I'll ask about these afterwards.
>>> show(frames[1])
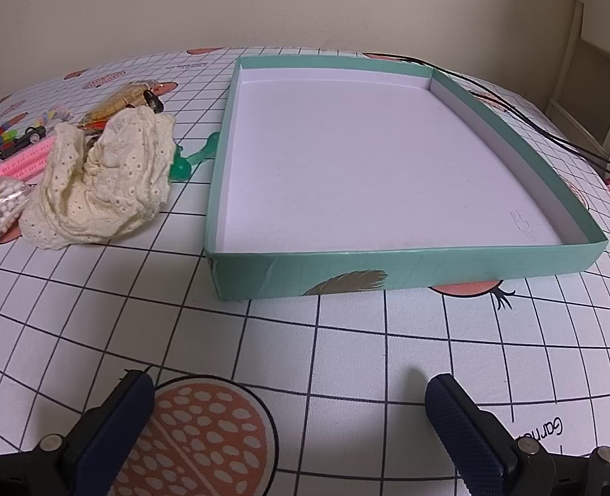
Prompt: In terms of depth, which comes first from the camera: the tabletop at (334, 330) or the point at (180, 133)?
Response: tabletop at (334, 330)

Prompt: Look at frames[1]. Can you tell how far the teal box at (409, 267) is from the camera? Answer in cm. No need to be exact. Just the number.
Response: 13

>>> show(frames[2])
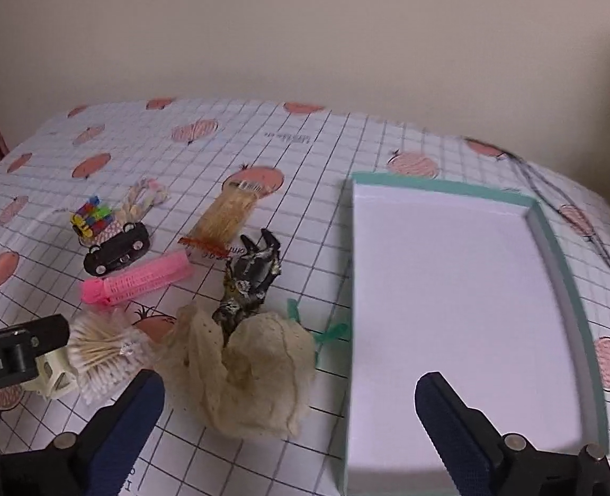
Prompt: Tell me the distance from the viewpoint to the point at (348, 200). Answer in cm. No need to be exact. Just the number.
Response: 35

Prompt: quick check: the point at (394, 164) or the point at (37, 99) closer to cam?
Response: point at (394, 164)

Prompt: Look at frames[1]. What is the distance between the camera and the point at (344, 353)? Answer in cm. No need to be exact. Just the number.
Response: 12

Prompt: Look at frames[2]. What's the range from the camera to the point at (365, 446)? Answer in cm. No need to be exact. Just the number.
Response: 19

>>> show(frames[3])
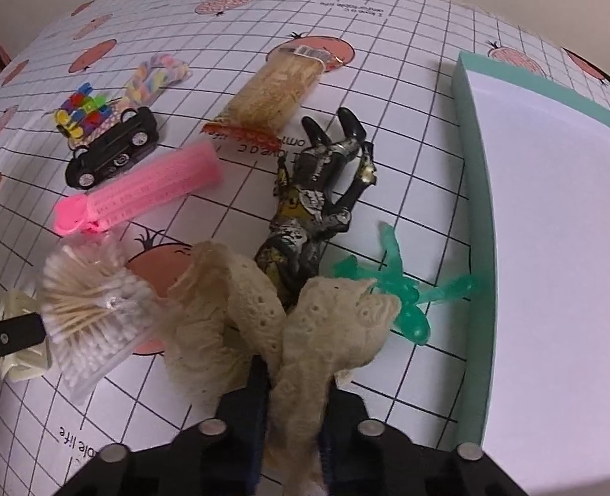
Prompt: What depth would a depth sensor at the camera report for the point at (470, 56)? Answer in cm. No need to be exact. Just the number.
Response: 18

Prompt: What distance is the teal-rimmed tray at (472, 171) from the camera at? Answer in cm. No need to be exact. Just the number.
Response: 16

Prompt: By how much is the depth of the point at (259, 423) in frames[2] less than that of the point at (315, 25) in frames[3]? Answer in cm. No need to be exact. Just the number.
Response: 8

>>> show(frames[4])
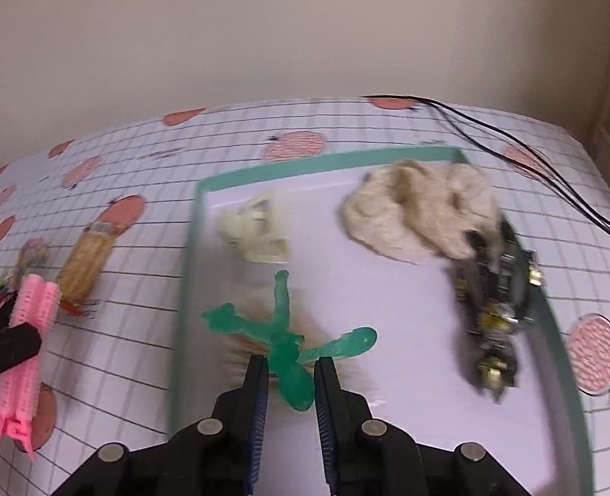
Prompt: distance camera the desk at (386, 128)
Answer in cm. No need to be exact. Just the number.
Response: 34

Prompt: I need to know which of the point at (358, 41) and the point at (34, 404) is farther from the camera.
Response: point at (358, 41)

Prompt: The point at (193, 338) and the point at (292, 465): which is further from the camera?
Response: point at (193, 338)

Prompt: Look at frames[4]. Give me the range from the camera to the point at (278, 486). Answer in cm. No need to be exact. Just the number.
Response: 14

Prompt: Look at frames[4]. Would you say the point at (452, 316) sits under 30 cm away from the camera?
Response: yep

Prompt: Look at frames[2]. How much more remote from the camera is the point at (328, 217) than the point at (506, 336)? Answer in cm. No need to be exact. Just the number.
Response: 9

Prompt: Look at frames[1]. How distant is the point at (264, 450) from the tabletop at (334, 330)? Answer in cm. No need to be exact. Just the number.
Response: 6

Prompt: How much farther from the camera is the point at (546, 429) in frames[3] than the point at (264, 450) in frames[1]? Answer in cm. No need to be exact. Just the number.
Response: 2

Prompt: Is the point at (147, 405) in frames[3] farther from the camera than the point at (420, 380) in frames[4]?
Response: nope

